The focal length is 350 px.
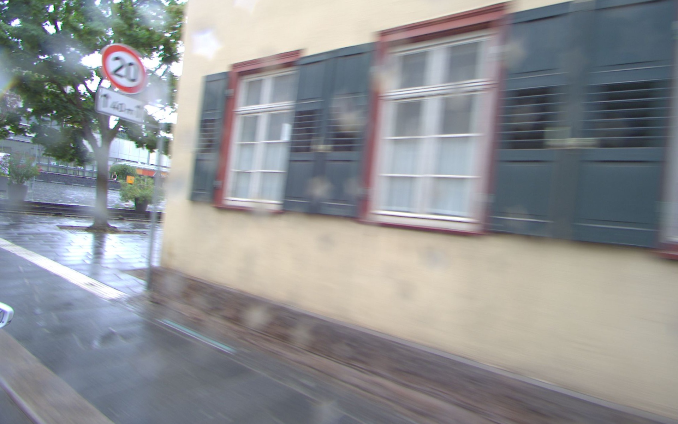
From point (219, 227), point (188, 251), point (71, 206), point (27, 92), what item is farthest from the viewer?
point (71, 206)

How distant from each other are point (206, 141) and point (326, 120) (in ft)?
5.66

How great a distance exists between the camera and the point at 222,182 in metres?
4.06

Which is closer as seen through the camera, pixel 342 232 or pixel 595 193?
pixel 595 193

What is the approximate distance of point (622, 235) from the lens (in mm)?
2042

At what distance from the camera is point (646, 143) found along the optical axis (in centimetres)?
200

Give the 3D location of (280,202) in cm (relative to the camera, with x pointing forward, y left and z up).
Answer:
(357, 61, 19)

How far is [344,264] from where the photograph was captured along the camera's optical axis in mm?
3085

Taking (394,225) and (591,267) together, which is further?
(394,225)

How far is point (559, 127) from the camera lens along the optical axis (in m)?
2.22

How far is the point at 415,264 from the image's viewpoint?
9.05 ft

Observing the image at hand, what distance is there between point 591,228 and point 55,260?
7.82 m

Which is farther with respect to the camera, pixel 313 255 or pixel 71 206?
pixel 71 206

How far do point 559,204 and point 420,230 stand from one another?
96 centimetres

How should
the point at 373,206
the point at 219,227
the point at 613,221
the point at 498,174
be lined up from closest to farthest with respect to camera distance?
1. the point at 613,221
2. the point at 498,174
3. the point at 373,206
4. the point at 219,227

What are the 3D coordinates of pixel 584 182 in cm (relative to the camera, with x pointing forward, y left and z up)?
(214, -150, 23)

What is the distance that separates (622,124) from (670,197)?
48 centimetres

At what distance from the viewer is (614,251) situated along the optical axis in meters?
2.13

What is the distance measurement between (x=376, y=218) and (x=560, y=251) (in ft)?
4.61

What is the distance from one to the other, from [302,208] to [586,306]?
2305 mm

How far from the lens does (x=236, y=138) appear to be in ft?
13.6

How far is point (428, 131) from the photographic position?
9.43 ft

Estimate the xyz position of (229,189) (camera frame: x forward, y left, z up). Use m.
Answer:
(4.11, 1.31, 0.36)
